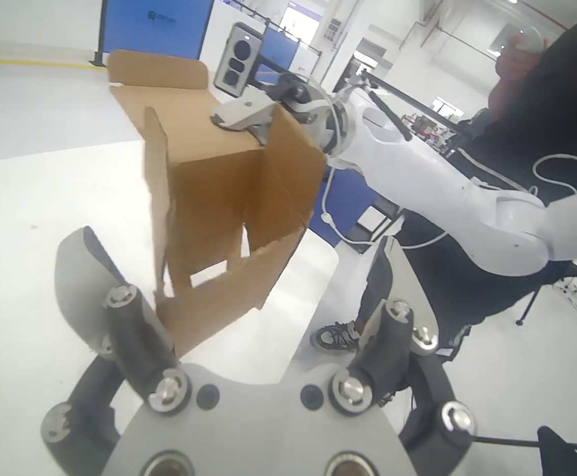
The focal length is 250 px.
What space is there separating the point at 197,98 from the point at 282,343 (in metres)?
0.354

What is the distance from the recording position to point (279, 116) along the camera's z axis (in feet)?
0.502

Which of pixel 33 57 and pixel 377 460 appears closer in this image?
pixel 377 460

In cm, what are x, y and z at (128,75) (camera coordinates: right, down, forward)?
(-10.1, -10.3, 13.8)

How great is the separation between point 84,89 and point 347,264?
9.096 ft

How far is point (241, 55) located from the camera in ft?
0.781

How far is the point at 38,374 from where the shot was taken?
21.9 cm

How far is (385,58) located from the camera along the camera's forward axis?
6.025 meters

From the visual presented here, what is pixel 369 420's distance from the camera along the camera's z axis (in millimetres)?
57

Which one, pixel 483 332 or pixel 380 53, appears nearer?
pixel 483 332

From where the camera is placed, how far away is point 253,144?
0.166 m

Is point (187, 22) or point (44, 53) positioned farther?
point (187, 22)

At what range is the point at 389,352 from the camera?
7.4 cm

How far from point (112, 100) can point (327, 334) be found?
8.663 ft

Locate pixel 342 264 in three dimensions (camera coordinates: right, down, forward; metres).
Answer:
(0.414, 0.201, 1.942)

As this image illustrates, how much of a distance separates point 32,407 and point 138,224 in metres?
0.285

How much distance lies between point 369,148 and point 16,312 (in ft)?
1.520

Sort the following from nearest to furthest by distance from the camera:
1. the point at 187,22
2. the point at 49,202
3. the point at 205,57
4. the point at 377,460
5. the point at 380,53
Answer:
1. the point at 377,460
2. the point at 49,202
3. the point at 187,22
4. the point at 205,57
5. the point at 380,53

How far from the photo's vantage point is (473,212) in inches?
13.59

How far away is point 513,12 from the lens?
15.237ft

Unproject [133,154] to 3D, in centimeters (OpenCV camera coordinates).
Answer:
(-36.9, -19.8, 53.7)

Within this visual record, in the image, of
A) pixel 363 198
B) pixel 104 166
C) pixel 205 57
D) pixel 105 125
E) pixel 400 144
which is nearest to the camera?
pixel 400 144

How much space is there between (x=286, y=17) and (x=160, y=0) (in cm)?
367.4
